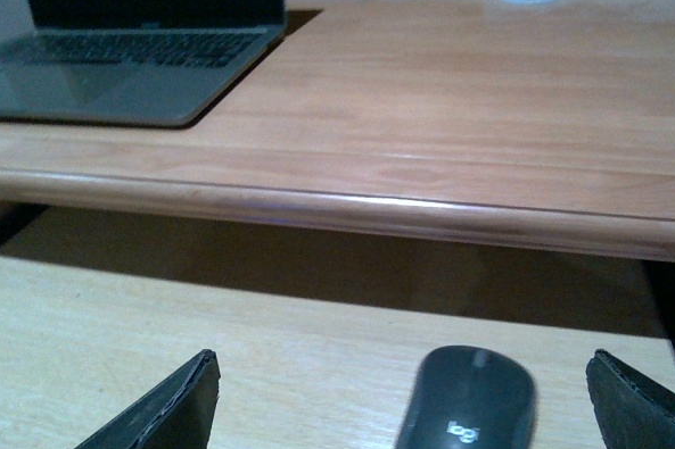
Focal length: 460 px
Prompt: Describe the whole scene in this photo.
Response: A wooden desk with a rounded front edge has a grey laptop at its far left, with a pale wooden surface lower down in front of it. A black computer mouse with a light logo rests on the pale surface. Two dark gripper fingers reach in from the lower left and lower right.

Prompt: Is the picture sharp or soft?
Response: The picture is rather soft and slightly blurry.

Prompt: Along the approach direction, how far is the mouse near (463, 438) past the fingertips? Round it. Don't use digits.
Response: six centimetres

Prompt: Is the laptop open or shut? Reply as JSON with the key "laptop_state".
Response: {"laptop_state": "open"}

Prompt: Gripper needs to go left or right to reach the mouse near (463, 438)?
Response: right

